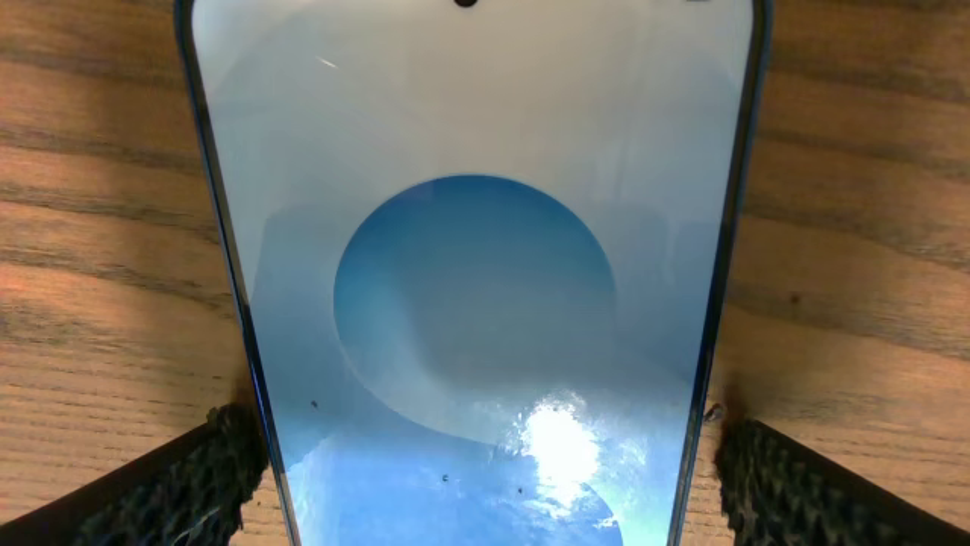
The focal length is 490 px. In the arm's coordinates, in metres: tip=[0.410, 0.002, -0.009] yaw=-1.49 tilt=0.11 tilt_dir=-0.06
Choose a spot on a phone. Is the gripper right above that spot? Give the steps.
Phone: at (476, 153)
Going straight down, the gripper lands at: (484, 448)
Gap right in the picture ~ -0.001 m
Gap up in the picture ~ 0.057 m
Picture right, in the arm's axes = (cos(yaw), sin(yaw)) = (cos(-1.49), sin(-1.49)) = (0.081, -0.997)
Picture up, in the arm's axes = (-sin(yaw), cos(yaw)) = (0.997, 0.081)
Move = gap right * picture right + gap up * picture up = -0.001 * (0.081, -0.997) + 0.057 * (0.997, 0.081) = (0.057, 0.006) m
Goal = tip + move = (0.410, 0.002) + (0.057, 0.006) = (0.467, 0.008) m
Distance to move = sqrt(0.057**2 + 0.006**2) = 0.057 m
Lined up (within 0.02 m)? 0.057 >= 0.02, so no
